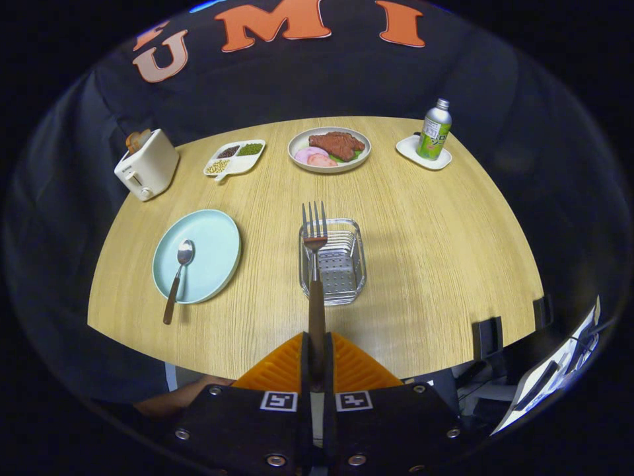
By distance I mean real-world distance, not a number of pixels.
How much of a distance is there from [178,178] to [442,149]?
0.76m

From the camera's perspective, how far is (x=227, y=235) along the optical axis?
38.2 cm

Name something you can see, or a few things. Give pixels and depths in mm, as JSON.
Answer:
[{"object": "holder", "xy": [333, 262], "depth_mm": 330}, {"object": "plate", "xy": [213, 244], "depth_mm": 380}]

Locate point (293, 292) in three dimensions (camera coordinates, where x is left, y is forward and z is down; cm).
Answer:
(3.6, 32.1, 9.6)

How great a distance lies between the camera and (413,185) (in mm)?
410

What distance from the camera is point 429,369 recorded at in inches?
8.93

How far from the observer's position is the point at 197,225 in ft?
1.34

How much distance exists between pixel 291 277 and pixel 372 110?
694mm

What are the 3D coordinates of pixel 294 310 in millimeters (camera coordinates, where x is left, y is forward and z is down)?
(33, 306, 123)

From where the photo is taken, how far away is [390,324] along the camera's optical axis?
276mm

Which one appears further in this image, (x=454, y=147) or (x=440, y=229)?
(x=454, y=147)

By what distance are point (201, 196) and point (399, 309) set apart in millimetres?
514

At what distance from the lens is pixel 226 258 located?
358 millimetres

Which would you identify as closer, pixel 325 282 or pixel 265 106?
pixel 325 282

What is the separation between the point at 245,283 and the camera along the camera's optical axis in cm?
33.9

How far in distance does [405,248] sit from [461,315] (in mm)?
160

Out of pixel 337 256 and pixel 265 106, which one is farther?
pixel 265 106

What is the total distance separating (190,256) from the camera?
1.204ft
